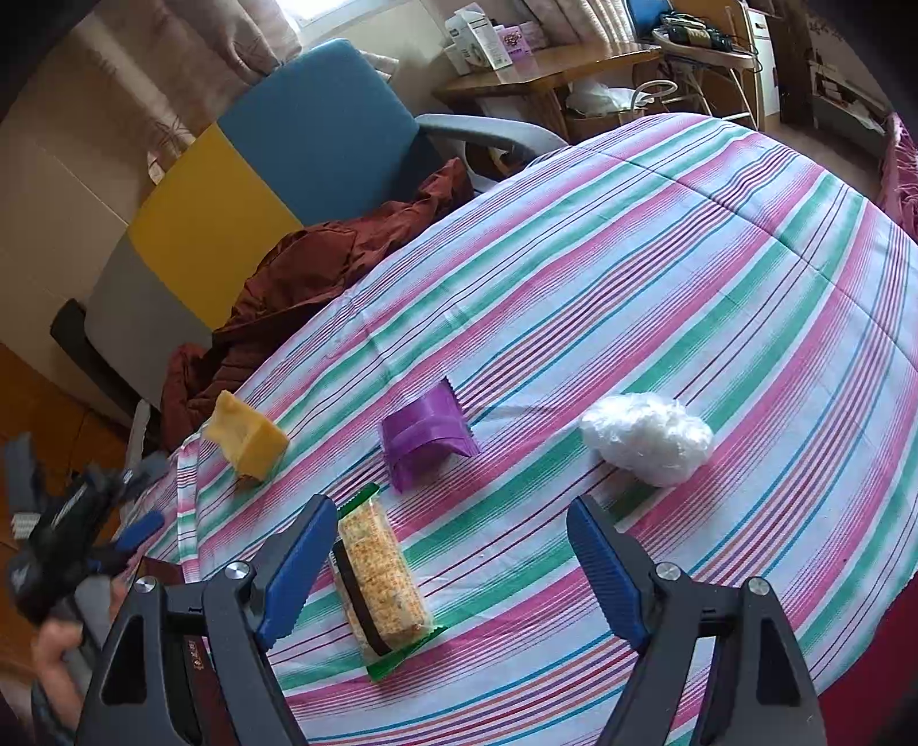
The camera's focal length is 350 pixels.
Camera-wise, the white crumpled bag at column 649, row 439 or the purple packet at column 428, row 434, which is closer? The white crumpled bag, I think.
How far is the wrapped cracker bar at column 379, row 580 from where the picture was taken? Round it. 18 centimetres, roughly.
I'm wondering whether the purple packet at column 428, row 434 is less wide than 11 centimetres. yes
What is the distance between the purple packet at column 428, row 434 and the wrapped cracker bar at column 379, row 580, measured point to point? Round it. Straight line: 9 centimetres.
